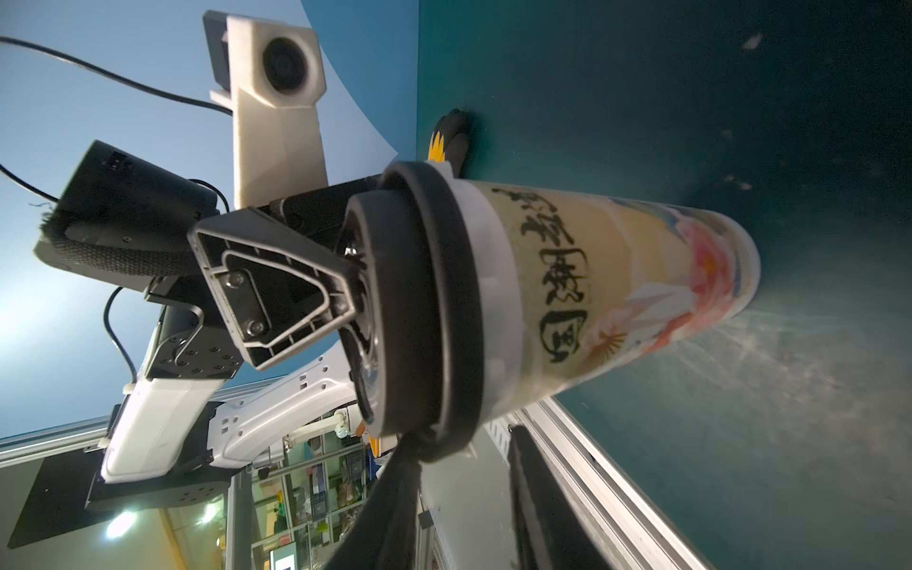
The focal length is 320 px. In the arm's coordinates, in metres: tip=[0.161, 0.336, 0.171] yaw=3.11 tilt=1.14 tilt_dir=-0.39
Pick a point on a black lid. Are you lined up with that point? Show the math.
Black lid: at (413, 343)
Going straight down, the gripper lands at: (740, 362)
Offset right in the picture ≈ 0.006 m, ignoring height (the point only appears left of the landing spot because of the viewpoint)
Offset up in the picture ≈ 0.037 m
Picture right, in the arm's axes = (cos(yaw), sin(yaw)) = (cos(3.11), sin(3.11)) = (-1.000, 0.032)
Picture up, in the arm's axes = (-sin(yaw), cos(yaw)) = (-0.032, -1.000)
Move = offset right * picture right + offset up * picture up = 0.006 * (-1.000, 0.032) + 0.037 * (-0.032, -1.000) = (-0.007, -0.037) m
Target = tip + move = (0.161, 0.336) + (-0.007, -0.037) = (0.154, 0.299) m
Length of the move = sqrt((-0.007)^2 + (-0.037)^2) = 0.038 m
Lined up (within 0.02 m)? 0.038 >= 0.02, so no
